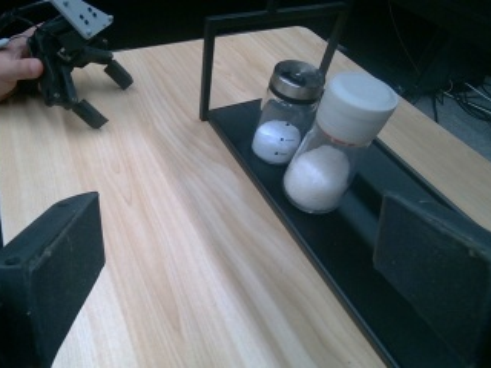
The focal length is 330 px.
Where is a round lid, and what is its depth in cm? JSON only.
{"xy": [359, 101], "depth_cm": 25.7}
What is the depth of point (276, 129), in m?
0.367
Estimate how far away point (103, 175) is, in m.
0.382
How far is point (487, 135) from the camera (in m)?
1.687
